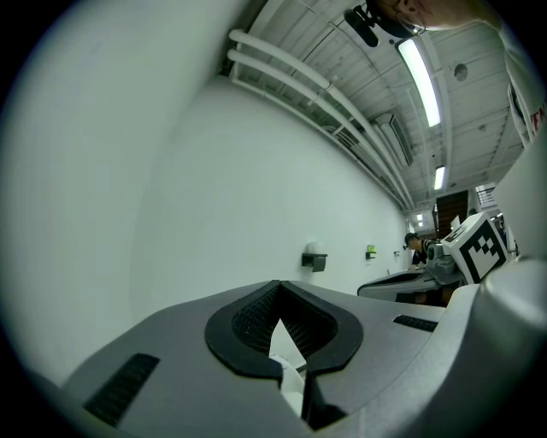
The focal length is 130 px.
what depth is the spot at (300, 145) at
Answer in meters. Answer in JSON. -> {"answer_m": 1.119}
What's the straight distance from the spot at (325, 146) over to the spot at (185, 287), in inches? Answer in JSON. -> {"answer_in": 69.1}
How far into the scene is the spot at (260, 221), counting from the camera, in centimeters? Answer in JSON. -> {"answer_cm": 78.7}
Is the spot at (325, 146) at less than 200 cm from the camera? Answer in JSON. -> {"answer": true}
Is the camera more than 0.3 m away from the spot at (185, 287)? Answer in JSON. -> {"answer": true}
